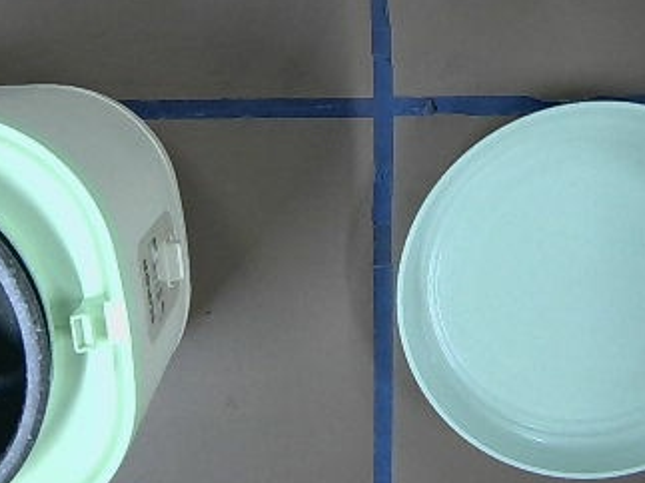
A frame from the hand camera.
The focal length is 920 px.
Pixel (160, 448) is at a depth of 528 mm.
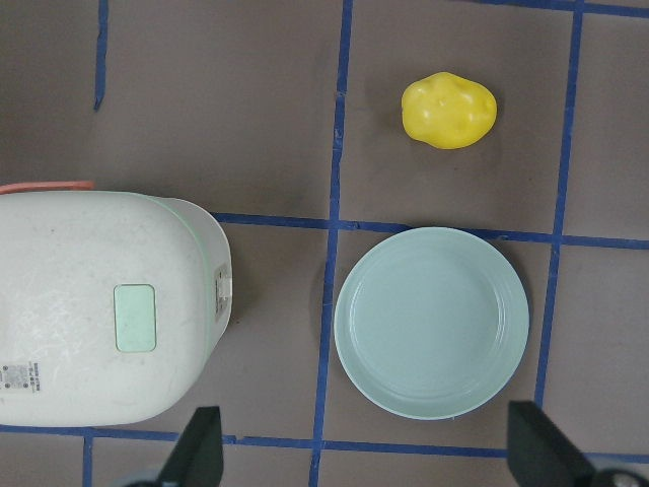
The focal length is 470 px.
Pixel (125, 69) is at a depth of 476 mm.
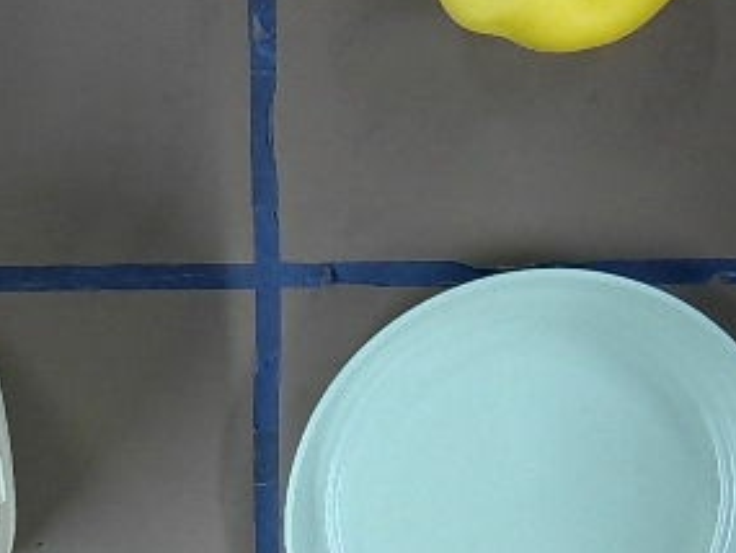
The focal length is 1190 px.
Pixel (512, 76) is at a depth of 468 mm.
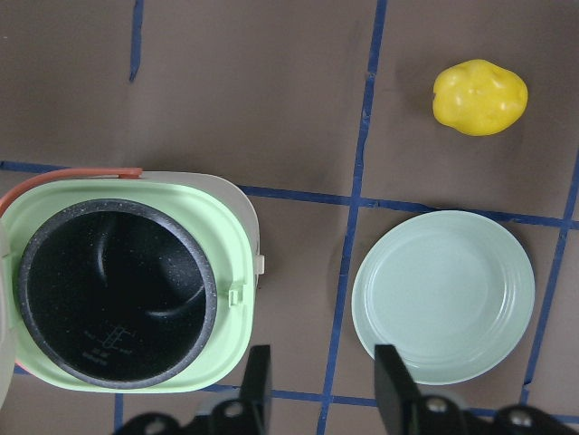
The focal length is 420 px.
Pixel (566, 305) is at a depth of 484 mm.
